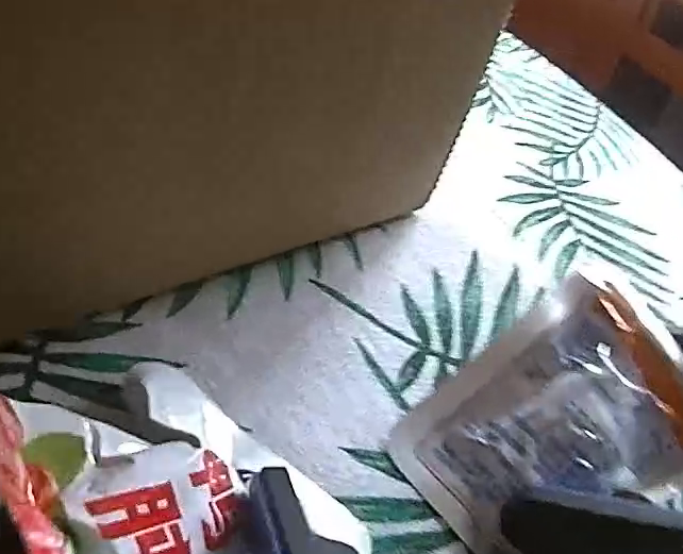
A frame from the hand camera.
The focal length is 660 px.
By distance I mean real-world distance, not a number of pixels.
The spot at pixel (5, 312) is how far from the spot at pixel (231, 363)? Round it.
0.05 m

Find the depth of the spot at pixel (310, 103). Round it.
0.14 m

What's the camera's distance to the spot at pixel (200, 32)? Round it.
0.11 m

What is the distance between the camera and the spot at pixel (153, 266)? Round it.
0.15 m

What's the distance to the spot at pixel (470, 482) from the camera position? Round it.
0.15 m

